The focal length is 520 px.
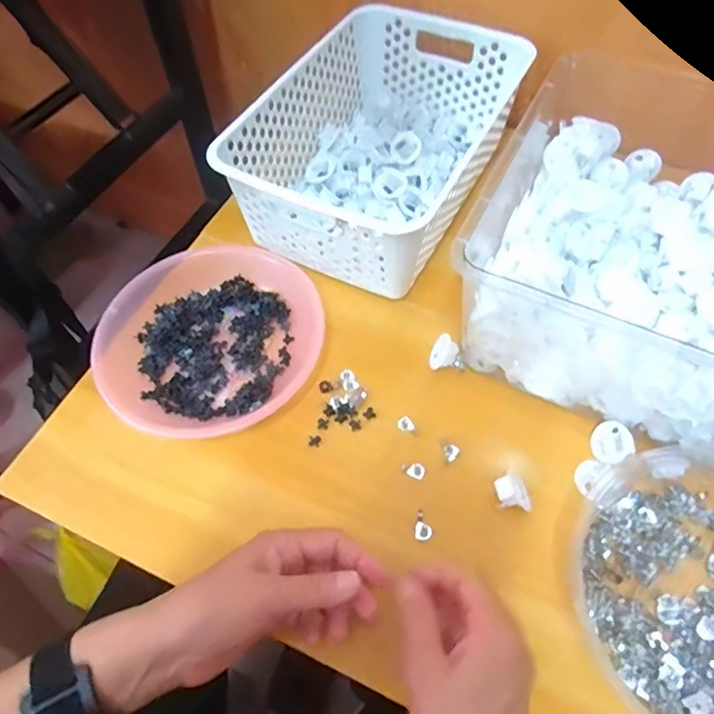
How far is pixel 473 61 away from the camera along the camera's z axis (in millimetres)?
563

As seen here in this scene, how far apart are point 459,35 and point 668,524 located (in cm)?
50.8

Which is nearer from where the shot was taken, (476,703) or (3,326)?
(476,703)

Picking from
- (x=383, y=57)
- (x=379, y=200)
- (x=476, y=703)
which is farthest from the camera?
(x=383, y=57)

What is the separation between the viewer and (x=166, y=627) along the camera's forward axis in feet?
0.950

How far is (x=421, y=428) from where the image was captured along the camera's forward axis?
42.9 centimetres

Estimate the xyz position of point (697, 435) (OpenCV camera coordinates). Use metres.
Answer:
(0.254, 0.058, 0.384)

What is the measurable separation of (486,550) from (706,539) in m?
0.160

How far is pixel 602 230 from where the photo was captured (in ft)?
1.566

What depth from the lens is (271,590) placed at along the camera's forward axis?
307mm

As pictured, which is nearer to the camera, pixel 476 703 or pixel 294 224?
pixel 476 703

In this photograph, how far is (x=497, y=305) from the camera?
15.17 inches

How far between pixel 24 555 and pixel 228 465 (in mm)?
704

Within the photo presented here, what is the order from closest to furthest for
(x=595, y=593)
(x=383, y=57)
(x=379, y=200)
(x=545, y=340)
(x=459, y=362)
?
(x=595, y=593) < (x=545, y=340) < (x=459, y=362) < (x=379, y=200) < (x=383, y=57)

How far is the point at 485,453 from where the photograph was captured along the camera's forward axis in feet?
1.362

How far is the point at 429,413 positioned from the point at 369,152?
0.995 ft

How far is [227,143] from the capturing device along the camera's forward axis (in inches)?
18.22

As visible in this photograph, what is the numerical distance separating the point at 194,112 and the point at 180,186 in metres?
0.502

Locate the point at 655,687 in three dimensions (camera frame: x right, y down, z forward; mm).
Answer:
(188, 208, 327)

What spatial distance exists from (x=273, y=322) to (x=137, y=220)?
883 millimetres

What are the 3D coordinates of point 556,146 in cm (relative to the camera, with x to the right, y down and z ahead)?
(19.0, -20.0, 48.9)

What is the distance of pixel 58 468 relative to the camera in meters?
0.421

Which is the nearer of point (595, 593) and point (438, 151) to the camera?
point (595, 593)
